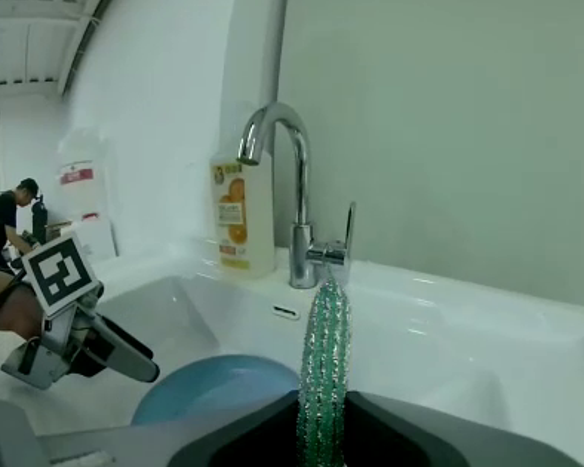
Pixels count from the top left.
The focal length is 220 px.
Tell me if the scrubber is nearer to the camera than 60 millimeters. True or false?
False.
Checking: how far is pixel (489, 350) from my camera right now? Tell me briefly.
184 millimeters, roughly.
